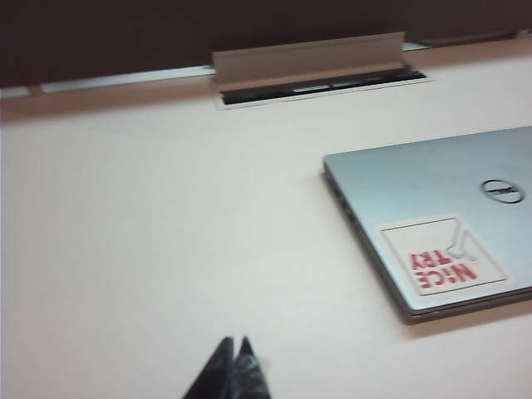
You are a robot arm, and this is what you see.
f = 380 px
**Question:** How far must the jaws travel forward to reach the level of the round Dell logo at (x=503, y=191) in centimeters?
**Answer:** around 29.3 centimetres

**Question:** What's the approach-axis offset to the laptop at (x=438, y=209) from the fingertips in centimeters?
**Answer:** around 26.5 centimetres

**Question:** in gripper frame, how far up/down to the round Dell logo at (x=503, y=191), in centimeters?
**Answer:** 10.6 centimetres down

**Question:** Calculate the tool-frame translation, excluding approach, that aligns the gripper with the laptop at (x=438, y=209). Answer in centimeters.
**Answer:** 17.2 centimetres to the right; 11.3 centimetres down

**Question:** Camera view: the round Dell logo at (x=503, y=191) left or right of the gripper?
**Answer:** right

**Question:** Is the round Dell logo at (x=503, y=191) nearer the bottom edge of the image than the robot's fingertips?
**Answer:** no

